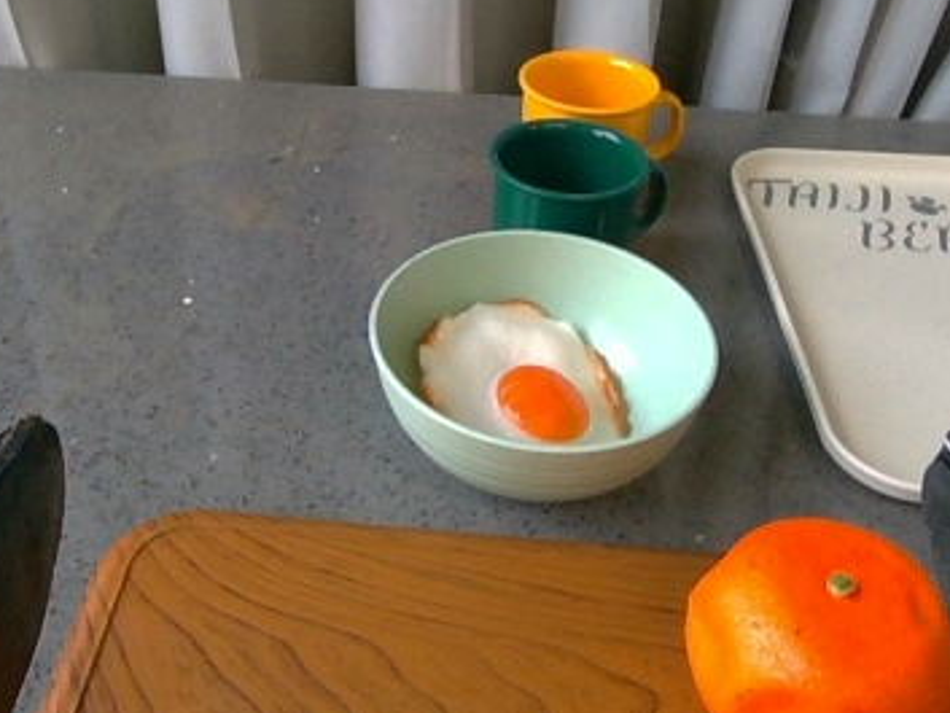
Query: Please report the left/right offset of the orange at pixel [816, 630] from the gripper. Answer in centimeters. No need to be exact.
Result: My estimate is 10 centimeters right.
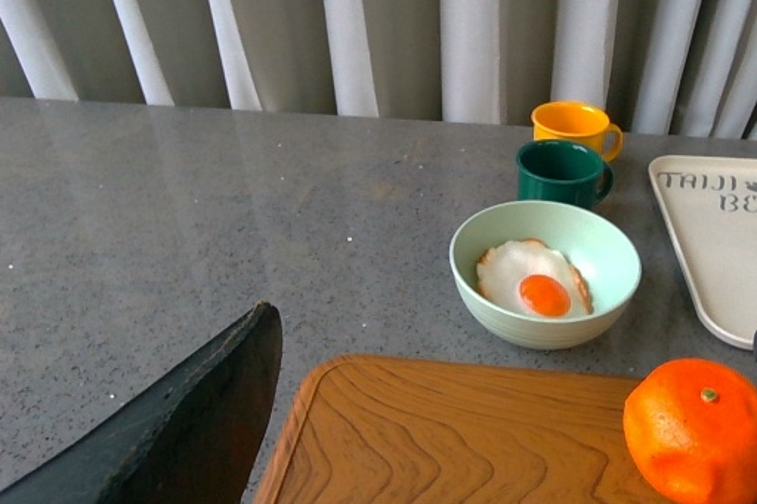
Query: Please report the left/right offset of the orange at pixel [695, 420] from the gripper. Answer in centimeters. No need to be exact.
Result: My estimate is 10 centimeters right.
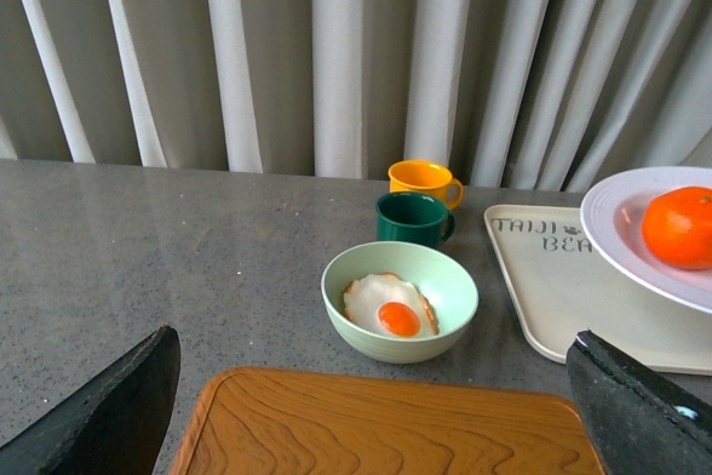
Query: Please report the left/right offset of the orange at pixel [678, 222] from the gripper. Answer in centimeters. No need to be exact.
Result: My estimate is 28 centimeters right.
